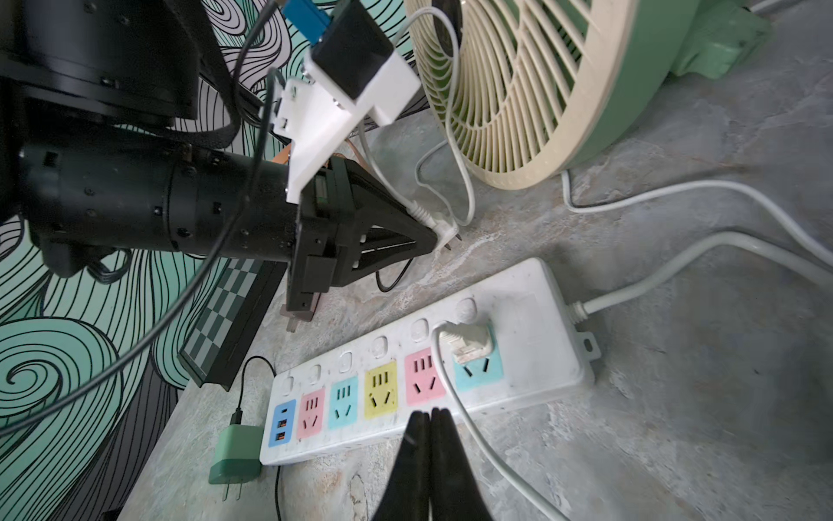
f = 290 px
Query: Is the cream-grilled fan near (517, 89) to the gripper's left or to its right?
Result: right
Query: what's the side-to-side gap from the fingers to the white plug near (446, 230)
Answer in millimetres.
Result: 17 mm right
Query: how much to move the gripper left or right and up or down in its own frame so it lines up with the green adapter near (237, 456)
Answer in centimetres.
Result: 19.9 cm left, 22.5 cm down
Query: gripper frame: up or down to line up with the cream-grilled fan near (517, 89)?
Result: up
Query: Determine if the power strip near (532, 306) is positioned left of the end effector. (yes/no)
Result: no
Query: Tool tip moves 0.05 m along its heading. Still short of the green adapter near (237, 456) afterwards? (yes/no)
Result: yes
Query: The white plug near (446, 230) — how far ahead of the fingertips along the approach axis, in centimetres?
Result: 16.6 cm
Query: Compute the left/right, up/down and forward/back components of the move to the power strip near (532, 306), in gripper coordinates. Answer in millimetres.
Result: 68 mm right, 21 mm down, 90 mm forward
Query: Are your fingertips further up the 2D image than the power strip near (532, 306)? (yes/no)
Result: no
